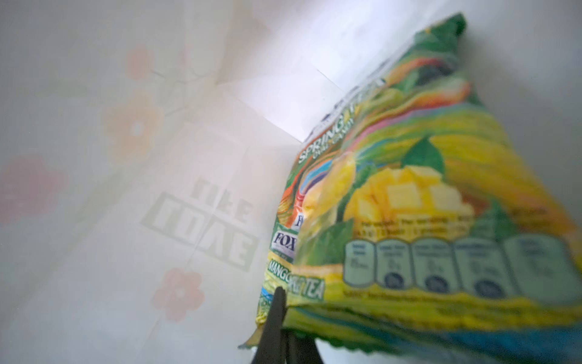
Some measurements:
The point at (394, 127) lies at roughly 8.2 centimeters from the camera.
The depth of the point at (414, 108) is 8.0 centimeters.
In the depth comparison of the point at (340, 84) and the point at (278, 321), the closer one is the point at (278, 321).
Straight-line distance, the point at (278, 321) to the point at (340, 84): 14.4 centimeters.
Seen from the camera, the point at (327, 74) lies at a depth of 14.9 centimeters.
